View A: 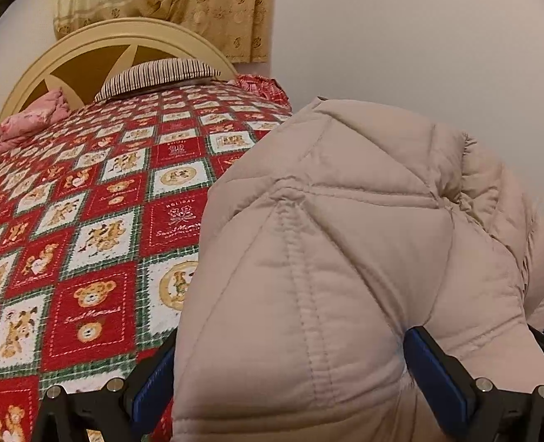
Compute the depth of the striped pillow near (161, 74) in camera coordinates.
95.3 cm
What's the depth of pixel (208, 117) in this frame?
54.8 cm
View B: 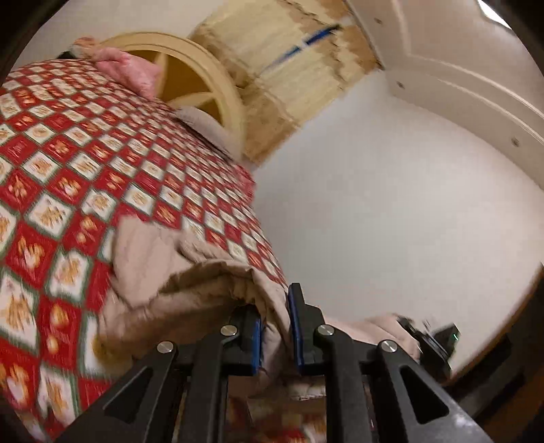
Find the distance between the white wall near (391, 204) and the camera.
150.6 cm
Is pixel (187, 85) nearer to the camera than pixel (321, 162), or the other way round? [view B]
Pixel (187, 85)
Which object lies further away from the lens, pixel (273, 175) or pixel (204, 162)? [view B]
Pixel (273, 175)
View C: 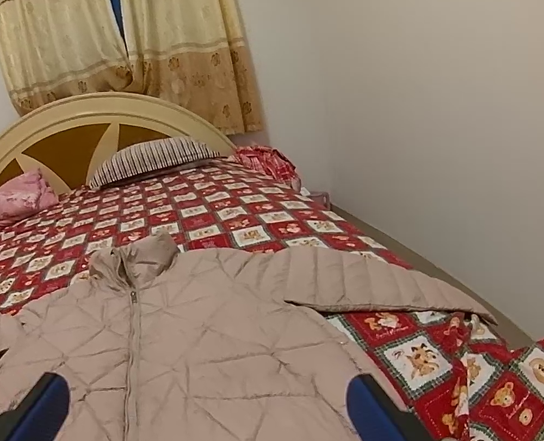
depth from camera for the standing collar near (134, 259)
56.2 cm
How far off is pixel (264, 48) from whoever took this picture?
183.0 cm
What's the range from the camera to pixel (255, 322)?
41.2 cm
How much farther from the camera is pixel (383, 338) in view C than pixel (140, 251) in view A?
17.0 cm
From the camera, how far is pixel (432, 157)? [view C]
138.4 cm
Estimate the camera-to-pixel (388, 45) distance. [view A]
103.3 cm
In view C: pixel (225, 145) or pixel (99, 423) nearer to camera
Pixel (99, 423)
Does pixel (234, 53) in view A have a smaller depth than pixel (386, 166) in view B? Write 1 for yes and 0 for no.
1
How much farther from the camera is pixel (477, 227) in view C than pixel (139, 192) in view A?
93.4 cm
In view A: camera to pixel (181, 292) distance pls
18.9 cm
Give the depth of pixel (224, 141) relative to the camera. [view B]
138.7 cm
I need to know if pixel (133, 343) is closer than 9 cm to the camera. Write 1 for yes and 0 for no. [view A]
0
